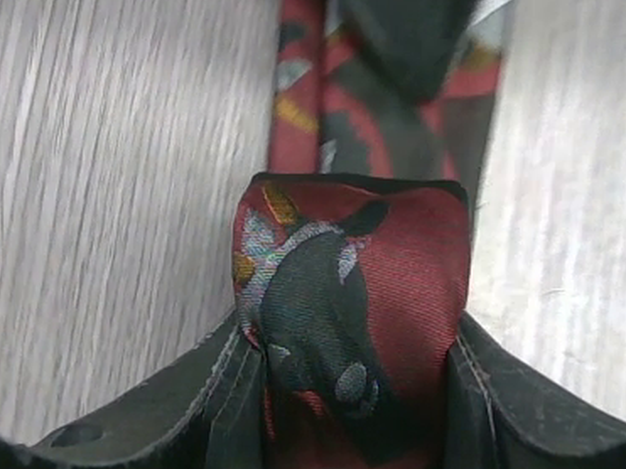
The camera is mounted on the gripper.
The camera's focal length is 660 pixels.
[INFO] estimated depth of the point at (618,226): 174 mm
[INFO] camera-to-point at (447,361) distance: 109 mm
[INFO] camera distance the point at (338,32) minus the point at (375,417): 59 mm
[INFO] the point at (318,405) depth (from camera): 112 mm
